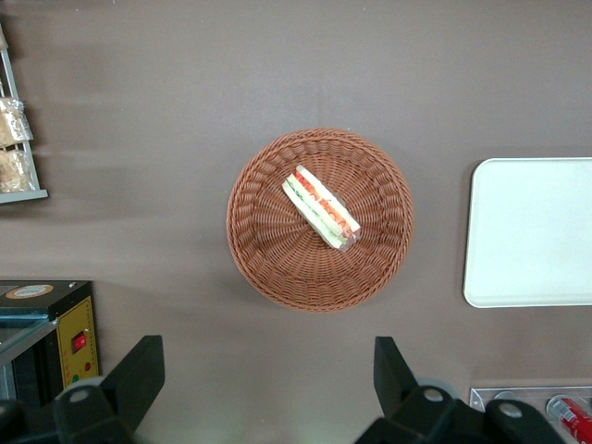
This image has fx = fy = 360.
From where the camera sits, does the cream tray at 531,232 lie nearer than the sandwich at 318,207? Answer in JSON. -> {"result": false}
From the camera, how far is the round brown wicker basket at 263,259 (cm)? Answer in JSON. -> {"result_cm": 60.8}
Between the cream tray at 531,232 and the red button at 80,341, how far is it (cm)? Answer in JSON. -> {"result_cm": 78.7}
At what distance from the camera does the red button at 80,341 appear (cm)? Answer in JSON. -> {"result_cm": 58.1}
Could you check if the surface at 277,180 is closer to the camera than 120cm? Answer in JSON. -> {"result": true}
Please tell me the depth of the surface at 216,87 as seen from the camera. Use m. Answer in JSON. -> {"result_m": 0.571}
